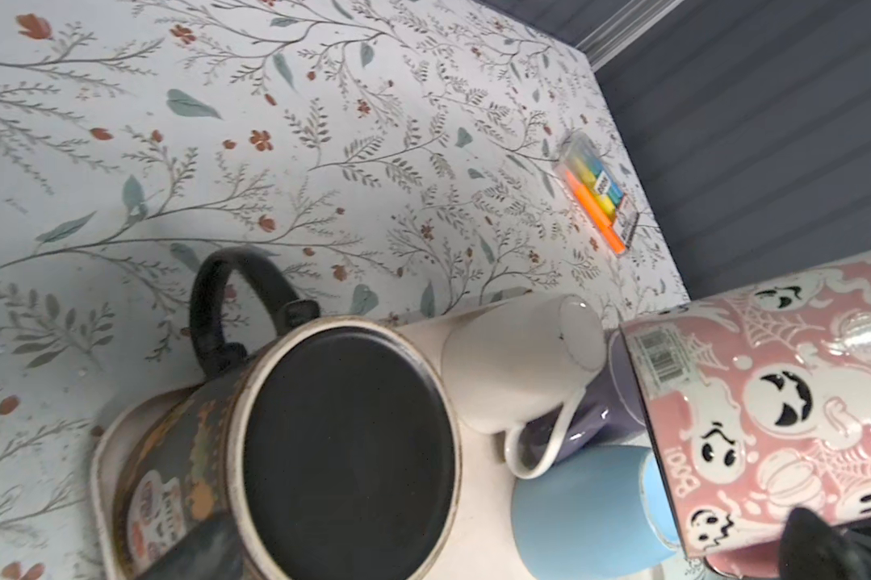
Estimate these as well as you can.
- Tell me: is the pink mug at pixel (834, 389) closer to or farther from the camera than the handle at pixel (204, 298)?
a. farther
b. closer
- b.
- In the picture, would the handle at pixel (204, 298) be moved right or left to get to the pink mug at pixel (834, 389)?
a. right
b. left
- a.
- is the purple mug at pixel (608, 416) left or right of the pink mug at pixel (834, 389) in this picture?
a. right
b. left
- b.
